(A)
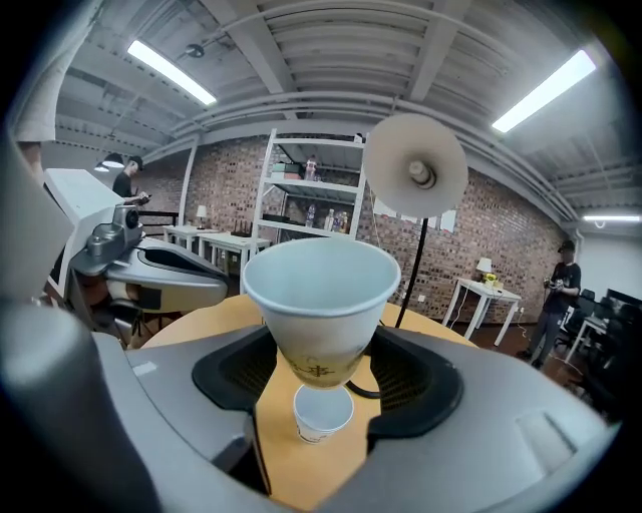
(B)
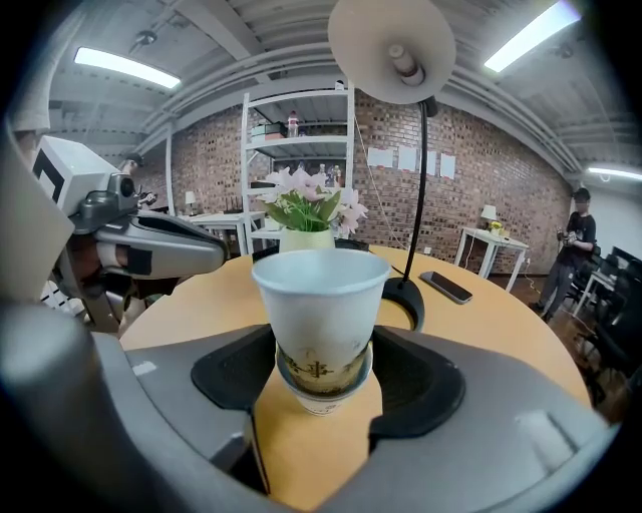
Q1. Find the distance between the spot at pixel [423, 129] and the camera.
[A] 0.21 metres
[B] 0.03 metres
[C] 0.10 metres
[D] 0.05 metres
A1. [A]

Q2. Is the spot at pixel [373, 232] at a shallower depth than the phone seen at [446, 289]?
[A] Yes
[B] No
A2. [B]

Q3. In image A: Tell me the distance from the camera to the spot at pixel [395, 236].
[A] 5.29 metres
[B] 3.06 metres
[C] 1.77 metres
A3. [C]

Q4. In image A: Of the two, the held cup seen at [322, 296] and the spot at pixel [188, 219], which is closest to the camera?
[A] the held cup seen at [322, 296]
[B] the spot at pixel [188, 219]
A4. [A]

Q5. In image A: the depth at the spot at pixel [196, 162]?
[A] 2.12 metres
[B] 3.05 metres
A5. [A]

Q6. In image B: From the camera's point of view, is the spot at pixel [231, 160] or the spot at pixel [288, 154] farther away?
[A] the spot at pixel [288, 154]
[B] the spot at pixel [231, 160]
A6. [B]

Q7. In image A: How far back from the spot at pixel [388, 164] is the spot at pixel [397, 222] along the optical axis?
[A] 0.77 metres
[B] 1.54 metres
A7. [B]

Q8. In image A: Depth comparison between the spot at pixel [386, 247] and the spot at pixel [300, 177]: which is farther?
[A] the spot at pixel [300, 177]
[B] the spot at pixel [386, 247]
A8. [B]

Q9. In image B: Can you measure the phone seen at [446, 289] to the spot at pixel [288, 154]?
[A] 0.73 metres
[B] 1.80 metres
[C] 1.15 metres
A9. [B]

